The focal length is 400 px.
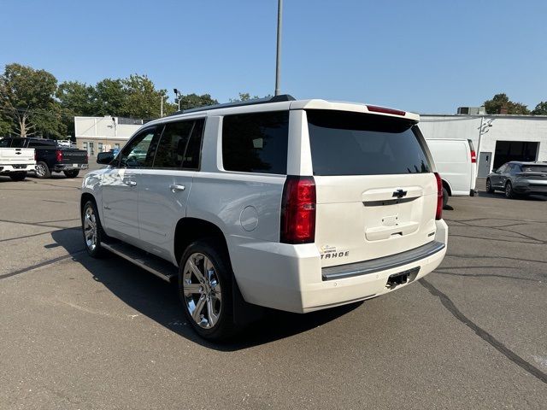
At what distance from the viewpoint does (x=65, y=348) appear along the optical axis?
330 centimetres

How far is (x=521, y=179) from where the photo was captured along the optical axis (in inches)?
637

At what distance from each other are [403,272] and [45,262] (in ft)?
16.2

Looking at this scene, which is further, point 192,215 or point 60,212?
point 60,212

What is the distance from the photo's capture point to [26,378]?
2.87 m

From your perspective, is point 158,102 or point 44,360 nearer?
point 44,360

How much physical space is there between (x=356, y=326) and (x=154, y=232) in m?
2.25

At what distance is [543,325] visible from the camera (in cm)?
396

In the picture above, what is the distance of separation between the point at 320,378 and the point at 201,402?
87cm

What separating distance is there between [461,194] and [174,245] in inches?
426

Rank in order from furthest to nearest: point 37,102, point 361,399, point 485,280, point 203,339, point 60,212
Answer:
point 37,102 → point 60,212 → point 485,280 → point 203,339 → point 361,399

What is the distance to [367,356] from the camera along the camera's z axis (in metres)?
3.28

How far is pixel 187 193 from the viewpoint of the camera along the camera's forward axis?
3.64 metres

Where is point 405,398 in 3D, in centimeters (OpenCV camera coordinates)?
(90, 131, 273)

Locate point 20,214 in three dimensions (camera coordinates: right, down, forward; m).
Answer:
(-5.88, 0.23, 9.33)

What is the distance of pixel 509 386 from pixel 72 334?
3.54 meters

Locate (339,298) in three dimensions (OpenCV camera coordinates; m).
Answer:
(0.48, 0.68, 2.92)

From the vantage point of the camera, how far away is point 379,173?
3270mm

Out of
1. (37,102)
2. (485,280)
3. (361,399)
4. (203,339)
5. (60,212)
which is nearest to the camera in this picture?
(361,399)

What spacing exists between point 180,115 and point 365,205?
7.27ft

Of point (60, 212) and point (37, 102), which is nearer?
point (60, 212)

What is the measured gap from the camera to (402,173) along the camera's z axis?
11.5ft

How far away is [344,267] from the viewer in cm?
300
